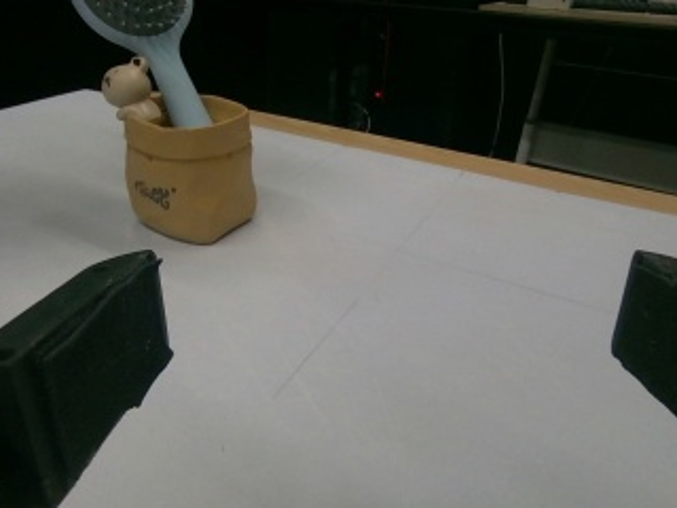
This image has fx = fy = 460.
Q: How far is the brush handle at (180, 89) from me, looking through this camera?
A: 11.1 inches.
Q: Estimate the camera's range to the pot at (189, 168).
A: 10.6 inches.
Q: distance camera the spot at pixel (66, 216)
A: 12.9 inches.
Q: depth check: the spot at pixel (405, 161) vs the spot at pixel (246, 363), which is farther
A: The spot at pixel (405, 161).
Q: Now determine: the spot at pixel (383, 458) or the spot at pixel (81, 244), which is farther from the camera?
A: The spot at pixel (81, 244).
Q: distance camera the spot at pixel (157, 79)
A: 11.1 inches.
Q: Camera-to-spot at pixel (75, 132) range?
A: 18.8 inches.
